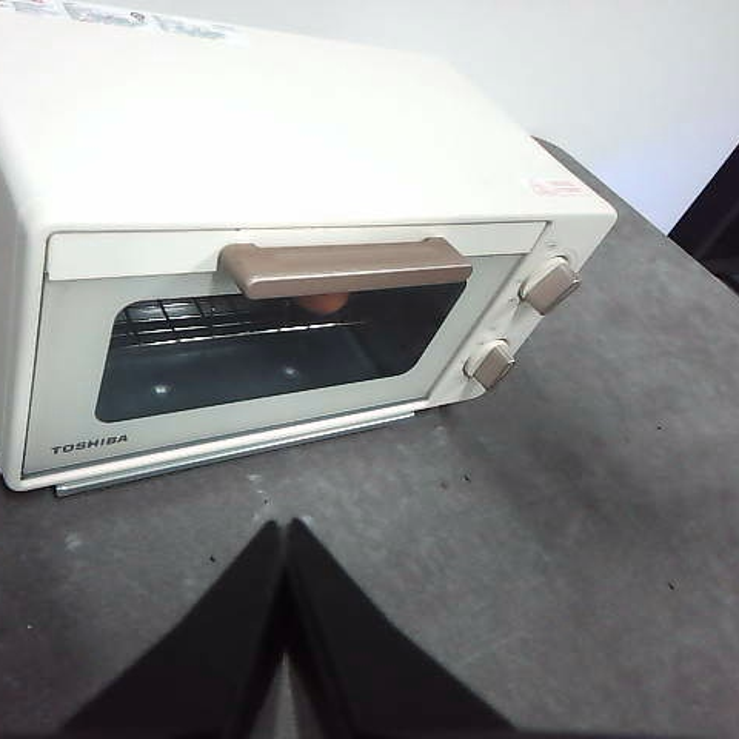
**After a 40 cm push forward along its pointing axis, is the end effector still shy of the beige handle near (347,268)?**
No

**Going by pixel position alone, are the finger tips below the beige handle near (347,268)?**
Yes.

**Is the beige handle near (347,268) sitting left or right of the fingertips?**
Right, I think.

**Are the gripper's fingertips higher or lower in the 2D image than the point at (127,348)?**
In the 2D image, the gripper's fingertips appear lower than the point at (127,348).

